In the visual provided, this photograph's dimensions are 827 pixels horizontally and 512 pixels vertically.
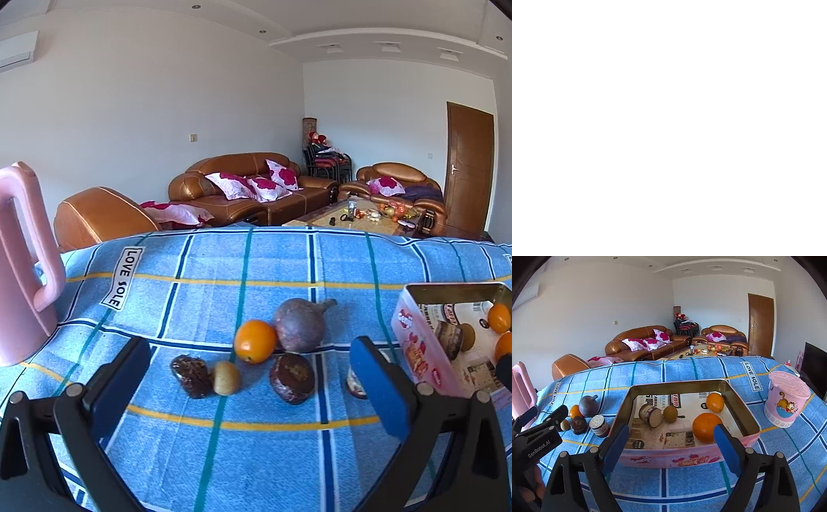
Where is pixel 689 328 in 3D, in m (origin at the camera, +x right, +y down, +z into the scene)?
(0.547, -1.913, 3.294)

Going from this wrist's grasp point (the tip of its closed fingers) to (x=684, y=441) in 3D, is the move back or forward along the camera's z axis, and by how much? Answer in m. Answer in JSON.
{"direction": "forward", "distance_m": 0.043}

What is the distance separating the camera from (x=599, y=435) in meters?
0.179

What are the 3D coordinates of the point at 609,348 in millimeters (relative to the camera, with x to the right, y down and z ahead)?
(-1209, -857, 2066)

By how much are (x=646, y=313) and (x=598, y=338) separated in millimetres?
1554

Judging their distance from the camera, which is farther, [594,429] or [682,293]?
[682,293]

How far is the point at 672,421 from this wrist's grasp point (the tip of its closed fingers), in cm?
7.5

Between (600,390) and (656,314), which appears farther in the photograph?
(656,314)

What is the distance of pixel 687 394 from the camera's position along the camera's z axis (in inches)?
10.18

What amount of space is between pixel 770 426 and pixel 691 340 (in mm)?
3395

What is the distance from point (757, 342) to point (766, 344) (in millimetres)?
317

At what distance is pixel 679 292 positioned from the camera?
322.4 centimetres

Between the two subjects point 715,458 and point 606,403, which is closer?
point 715,458

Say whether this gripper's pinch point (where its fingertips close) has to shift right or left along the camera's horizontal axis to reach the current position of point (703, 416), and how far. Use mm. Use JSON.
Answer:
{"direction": "right", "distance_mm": 47}

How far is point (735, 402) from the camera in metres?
0.198

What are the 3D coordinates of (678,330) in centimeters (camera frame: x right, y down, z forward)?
(23.4, -193.0, 349.3)

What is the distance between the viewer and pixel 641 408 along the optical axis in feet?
0.655

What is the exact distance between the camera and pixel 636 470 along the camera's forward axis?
13.6cm

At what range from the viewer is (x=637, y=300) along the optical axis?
2.347m

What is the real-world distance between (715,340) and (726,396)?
3.069m

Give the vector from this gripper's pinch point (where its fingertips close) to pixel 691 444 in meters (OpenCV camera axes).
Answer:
(0.030, 0.042, 0.038)

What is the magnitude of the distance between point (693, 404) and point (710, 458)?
0.130 metres

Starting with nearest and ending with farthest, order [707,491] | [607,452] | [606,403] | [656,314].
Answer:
[607,452] < [707,491] < [606,403] < [656,314]

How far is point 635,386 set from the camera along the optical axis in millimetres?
240

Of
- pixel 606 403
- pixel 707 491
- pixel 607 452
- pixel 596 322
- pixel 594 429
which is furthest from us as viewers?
pixel 596 322

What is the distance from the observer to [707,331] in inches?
125.33

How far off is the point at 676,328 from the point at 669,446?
3.952 m
